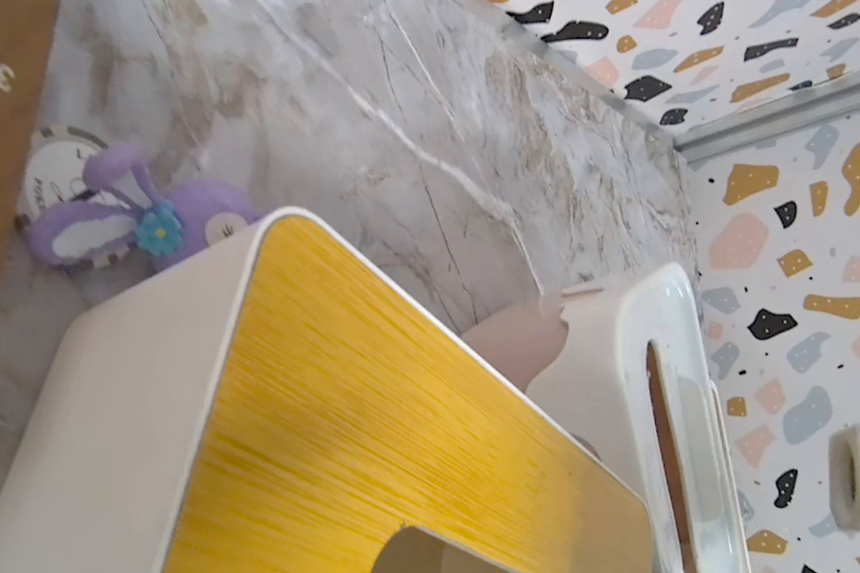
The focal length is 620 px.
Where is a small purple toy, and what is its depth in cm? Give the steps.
Position in the image: (85, 231)
Edge pixels: (56, 203), (254, 211)
Size in the image = √((254 - 56)² + (211 - 203)²) = 198 px
Physical size ≈ 5.6 cm
Depth = focal length · physical size / size in the image = 620 · 5.6 / 198 = 17.5 cm
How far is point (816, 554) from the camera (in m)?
0.680
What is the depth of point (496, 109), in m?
0.384
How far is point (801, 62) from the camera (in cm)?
57.4
